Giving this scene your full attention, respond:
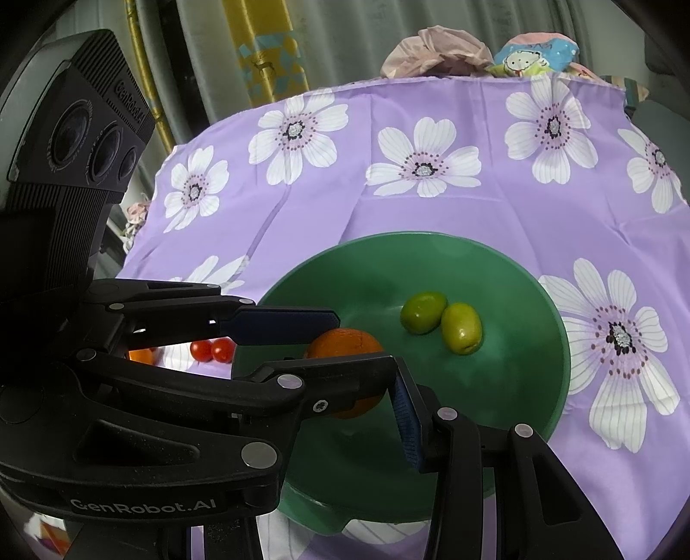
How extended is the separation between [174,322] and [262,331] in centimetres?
4.1

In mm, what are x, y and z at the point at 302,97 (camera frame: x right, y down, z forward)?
(-101, -481, 507)

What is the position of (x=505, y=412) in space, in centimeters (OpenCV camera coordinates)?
(11.4, 8.2, 14.9)

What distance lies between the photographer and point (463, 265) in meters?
0.202

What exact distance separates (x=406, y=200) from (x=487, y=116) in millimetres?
293

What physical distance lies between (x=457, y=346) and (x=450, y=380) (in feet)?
0.091

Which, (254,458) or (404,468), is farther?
(404,468)

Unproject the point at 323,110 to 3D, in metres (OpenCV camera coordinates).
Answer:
(-0.045, -0.418, 0.495)

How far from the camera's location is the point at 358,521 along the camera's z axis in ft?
0.256

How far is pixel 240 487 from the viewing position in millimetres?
36

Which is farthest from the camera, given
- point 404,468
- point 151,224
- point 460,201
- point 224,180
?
point 151,224

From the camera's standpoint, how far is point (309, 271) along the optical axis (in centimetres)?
21.6

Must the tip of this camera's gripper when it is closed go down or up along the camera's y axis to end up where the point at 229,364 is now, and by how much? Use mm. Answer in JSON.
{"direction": "down", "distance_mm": 36}

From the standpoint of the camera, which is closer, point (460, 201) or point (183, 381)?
point (183, 381)

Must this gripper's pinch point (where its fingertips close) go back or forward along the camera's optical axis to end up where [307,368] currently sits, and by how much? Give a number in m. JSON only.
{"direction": "back", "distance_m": 0.053}

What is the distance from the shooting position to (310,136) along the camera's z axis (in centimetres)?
51.3

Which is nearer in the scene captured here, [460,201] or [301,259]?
[301,259]

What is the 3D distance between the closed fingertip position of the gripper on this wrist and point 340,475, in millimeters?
79

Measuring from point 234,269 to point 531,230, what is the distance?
0.444 meters

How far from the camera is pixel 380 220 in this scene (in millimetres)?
376

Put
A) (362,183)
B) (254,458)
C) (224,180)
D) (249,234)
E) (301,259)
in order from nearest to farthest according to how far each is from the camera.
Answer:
1. (254,458)
2. (301,259)
3. (249,234)
4. (362,183)
5. (224,180)

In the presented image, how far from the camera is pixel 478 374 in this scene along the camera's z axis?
186mm

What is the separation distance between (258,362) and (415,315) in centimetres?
13.2

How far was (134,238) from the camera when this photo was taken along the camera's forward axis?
0.628 metres

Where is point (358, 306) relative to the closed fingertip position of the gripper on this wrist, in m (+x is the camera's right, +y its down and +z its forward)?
(0.012, -0.027, 0.119)

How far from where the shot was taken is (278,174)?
0.553 meters

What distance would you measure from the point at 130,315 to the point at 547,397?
0.201 m
